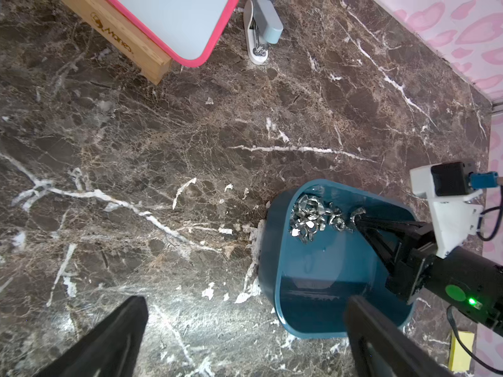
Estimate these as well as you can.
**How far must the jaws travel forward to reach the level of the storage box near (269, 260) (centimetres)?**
11.4

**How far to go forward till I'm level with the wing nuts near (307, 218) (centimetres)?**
18.6

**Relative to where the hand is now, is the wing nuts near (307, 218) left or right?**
right

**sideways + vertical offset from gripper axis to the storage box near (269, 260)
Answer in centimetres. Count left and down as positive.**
-2.7, 8.7

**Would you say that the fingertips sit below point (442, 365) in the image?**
no

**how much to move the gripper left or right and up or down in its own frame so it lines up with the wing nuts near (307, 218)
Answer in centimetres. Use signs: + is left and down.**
-8.8, 8.2

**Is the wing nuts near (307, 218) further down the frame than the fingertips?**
no

